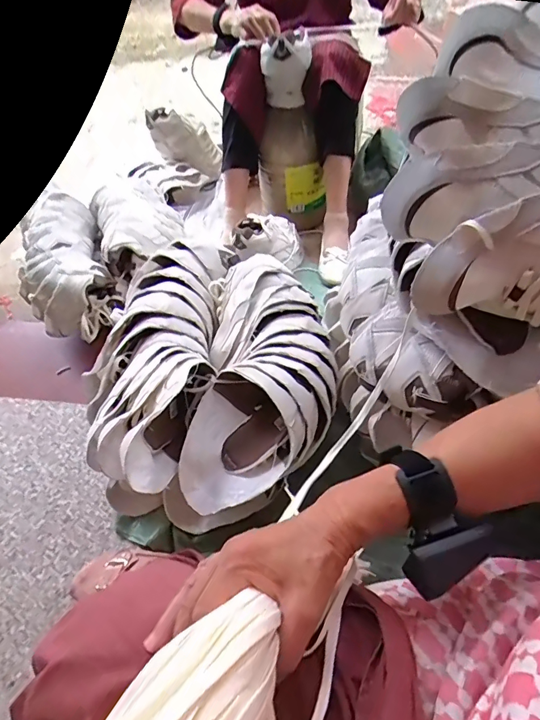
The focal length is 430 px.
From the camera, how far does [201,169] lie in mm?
1485

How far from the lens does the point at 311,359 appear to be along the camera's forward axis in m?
0.658

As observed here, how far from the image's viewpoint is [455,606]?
1.098ft

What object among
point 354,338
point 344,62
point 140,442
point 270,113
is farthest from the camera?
point 270,113

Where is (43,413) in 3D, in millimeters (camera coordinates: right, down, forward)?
(-501, 119, 949)

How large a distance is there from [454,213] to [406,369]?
0.724 feet

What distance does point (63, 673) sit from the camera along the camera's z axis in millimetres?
302

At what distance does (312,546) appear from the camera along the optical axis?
11.60 inches

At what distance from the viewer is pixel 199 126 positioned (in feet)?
4.652

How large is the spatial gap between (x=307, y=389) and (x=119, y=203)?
0.681 metres

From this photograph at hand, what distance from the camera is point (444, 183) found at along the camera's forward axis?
0.408m

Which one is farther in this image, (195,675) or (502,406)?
(502,406)

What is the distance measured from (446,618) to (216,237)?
114.3cm

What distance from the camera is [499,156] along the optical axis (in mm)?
385

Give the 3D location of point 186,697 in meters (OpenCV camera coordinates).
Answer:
(-0.042, 0.172, 0.218)

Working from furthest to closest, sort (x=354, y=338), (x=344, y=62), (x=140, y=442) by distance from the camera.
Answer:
(x=344, y=62) > (x=354, y=338) > (x=140, y=442)

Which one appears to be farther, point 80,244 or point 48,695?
point 80,244

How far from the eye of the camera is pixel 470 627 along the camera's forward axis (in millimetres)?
310

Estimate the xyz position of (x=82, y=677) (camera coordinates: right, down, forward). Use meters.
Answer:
(-0.130, 0.220, 0.297)

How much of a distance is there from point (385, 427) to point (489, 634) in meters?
0.408

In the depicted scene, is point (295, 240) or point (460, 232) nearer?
point (460, 232)

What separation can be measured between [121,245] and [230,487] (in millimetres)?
558

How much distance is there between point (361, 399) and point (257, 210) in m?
0.876
